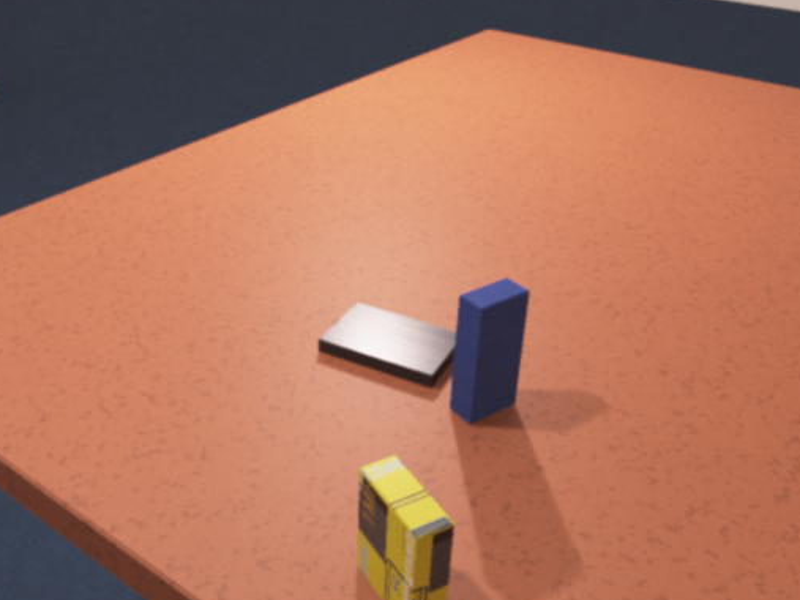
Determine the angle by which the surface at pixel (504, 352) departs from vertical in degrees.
0°
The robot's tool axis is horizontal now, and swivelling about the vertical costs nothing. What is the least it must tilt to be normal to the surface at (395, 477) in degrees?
90°
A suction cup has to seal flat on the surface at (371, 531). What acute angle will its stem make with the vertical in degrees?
90°
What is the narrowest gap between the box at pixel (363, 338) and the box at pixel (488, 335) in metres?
0.022 metres
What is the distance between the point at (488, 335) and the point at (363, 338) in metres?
0.115 metres
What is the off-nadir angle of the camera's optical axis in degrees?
59°
